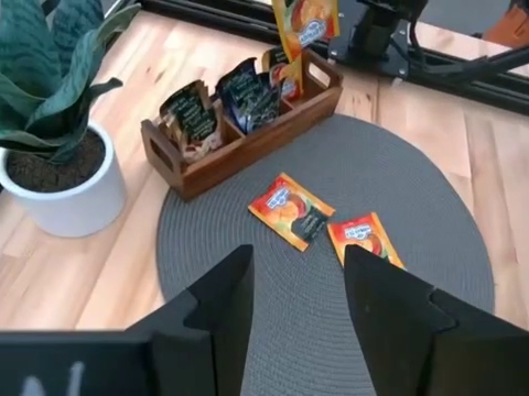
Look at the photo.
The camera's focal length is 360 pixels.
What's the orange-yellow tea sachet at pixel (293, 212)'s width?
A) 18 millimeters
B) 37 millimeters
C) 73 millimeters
C

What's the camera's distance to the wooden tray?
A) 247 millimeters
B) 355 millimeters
B

